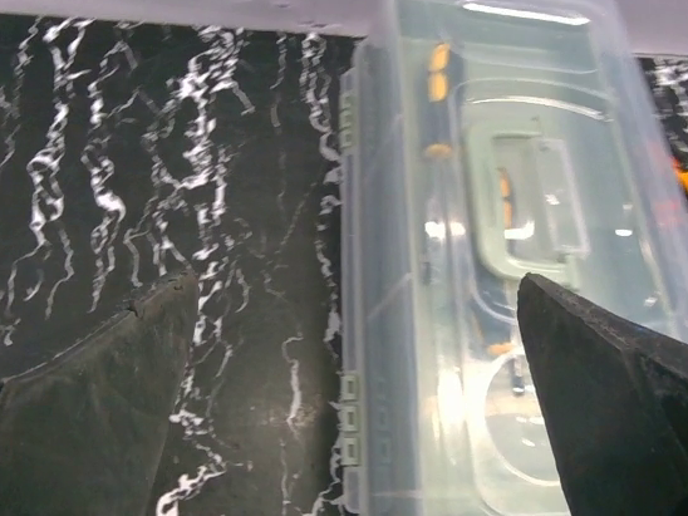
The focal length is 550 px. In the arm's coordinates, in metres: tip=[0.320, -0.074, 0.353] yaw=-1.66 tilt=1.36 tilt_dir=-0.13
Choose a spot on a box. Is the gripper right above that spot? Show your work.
Box: at (509, 182)
Spot straight below the gripper: (285, 430)
Error right in the picture ≈ 0.118 m
Error up in the picture ≈ 0.123 m
Picture right, in the arm's axes = (cos(yaw), sin(yaw)) = (cos(-1.66), sin(-1.66)) = (-0.089, -0.996)
Picture up, in the arm's axes = (-sin(yaw), cos(yaw)) = (0.996, -0.089)
Move = error right × picture right + error up × picture up = 0.118 × (-0.089, -0.996) + 0.123 × (0.996, -0.089) = (0.112, -0.128) m
Target = tip + move = (0.320, -0.074) + (0.112, -0.128) = (0.432, -0.202) m
Length of the move = √(0.112² + (-0.128)²) = 0.170 m
Lined up (within 0.02 m)? 0.170 ≥ 0.02, so no
